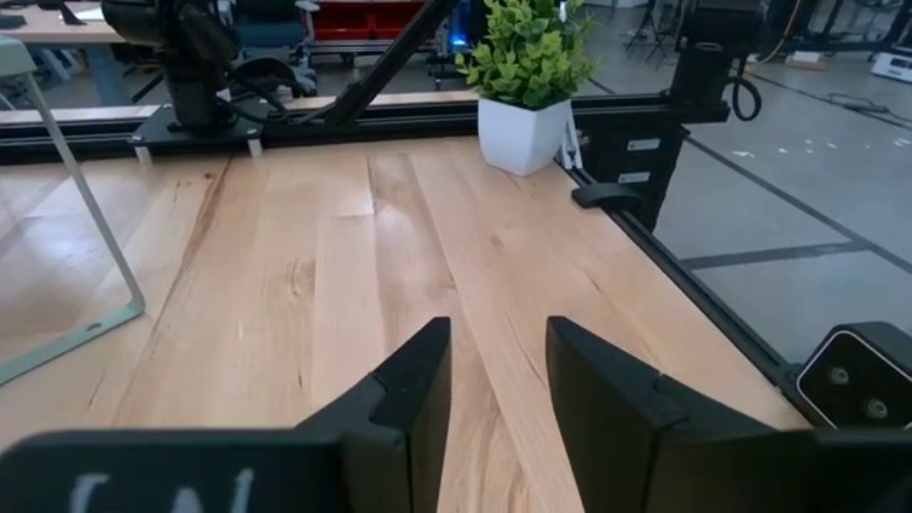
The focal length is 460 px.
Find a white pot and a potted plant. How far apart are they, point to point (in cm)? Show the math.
White pot: at (520, 133), depth ≈ 42.3 cm
Potted plant: at (527, 69), depth ≈ 38.7 cm
Difference in the image plane ≈ 4.4 cm
Depth difference = 42.3 - 38.7 = 3.6 cm
Straight-line distance = √(difference in the image plane² + depth difference²) = √(4.4² + 3.6²) = 5.7 cm
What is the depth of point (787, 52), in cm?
439.4
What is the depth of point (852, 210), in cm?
217.6
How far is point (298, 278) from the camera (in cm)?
31.1
